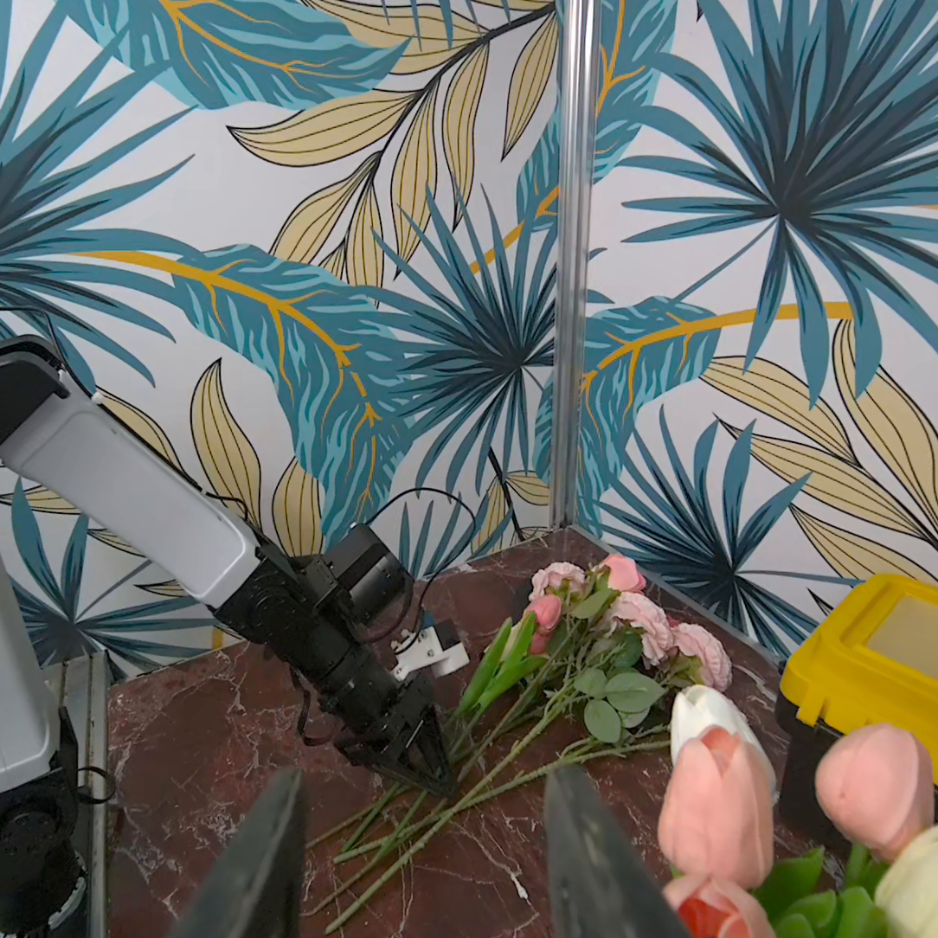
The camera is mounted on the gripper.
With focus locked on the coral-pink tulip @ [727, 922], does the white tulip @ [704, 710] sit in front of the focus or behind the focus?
behind the focus
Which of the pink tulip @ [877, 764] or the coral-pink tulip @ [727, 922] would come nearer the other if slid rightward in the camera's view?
the coral-pink tulip
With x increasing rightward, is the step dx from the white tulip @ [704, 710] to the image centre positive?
no
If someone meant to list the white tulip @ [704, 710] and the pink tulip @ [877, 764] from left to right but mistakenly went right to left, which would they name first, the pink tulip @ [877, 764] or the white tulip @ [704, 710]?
the pink tulip
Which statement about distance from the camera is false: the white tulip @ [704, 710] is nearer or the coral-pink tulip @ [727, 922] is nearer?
the white tulip is nearer
